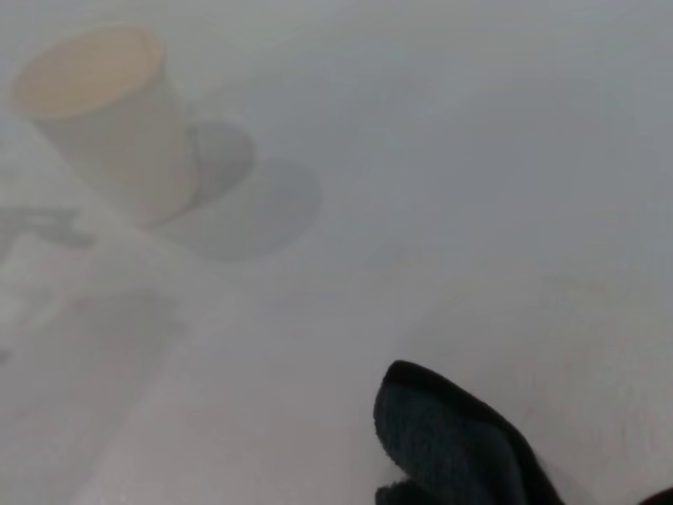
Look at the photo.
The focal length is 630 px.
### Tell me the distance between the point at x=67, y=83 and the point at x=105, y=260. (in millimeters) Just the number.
91

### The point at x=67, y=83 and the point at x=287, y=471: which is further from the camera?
point at x=67, y=83

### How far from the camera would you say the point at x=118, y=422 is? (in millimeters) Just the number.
278

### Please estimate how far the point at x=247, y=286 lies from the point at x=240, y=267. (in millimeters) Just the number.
13

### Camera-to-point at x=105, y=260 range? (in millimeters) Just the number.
341

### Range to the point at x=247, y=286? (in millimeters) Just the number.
314

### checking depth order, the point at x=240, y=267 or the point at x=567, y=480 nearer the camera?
point at x=567, y=480

